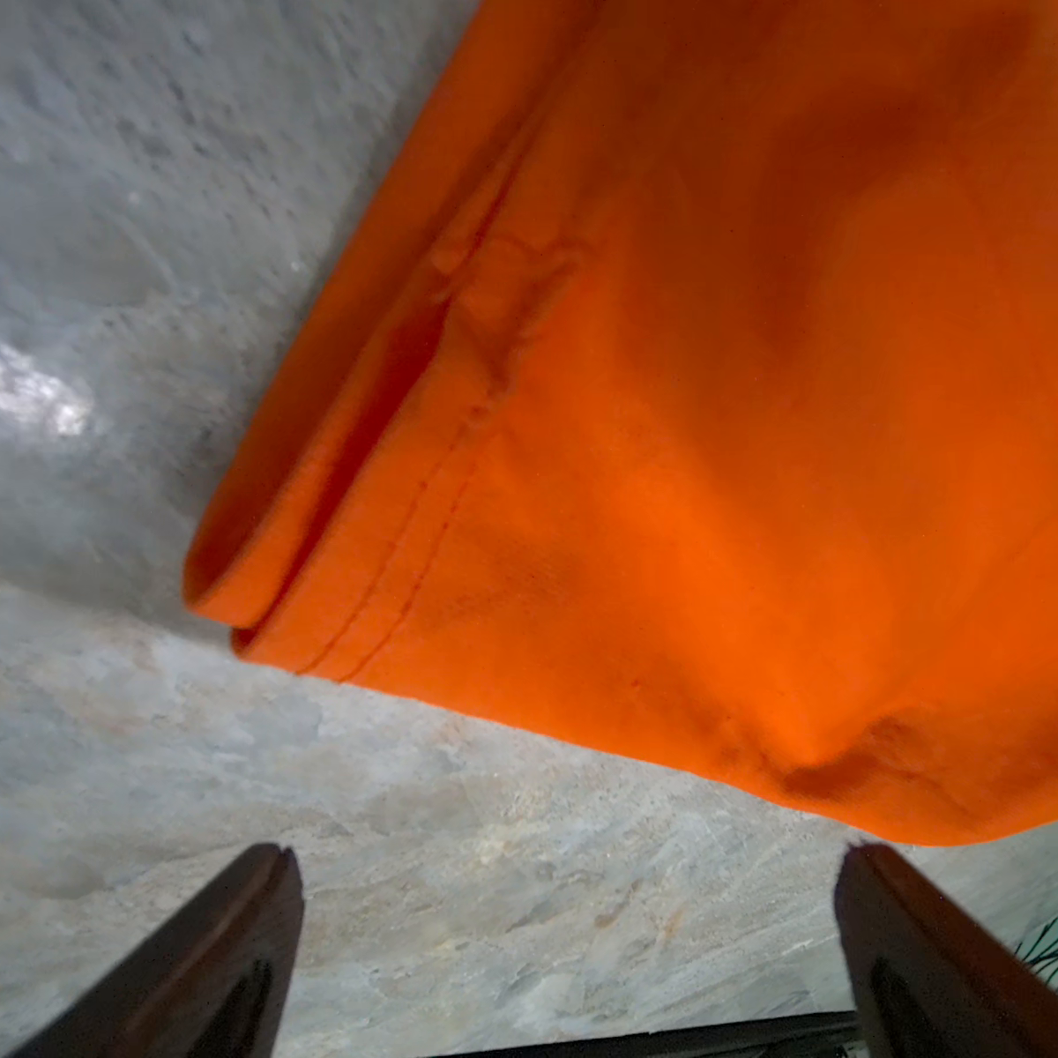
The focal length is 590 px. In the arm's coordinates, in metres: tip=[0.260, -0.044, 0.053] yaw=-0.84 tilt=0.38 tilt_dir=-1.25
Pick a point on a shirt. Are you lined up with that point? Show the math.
Shirt: pixel (830, 413)
Where the gripper would land: (504, 685)
Offset right in the picture ≈ 0.070 m
Offset up in the picture ≈ 0.046 m
Picture right, in the arm's axes = (cos(yaw), sin(yaw)) = (cos(-0.84), sin(-0.84)) = (0.667, -0.745)
Picture up, in the arm's axes = (-sin(yaw), cos(yaw)) = (0.745, 0.667)
Move = offset right × picture right + offset up × picture up = 0.070 × (0.667, -0.745) + 0.046 × (0.745, 0.667) = (0.081, -0.021) m
New position = tip + move = (0.260, -0.044) + (0.081, -0.021) = (0.341, -0.065) m
Length of the move = √(0.081² + (-0.021)²) = 0.084 m
Lined up (within 0.02 m)? 0.084 ≥ 0.02, so no
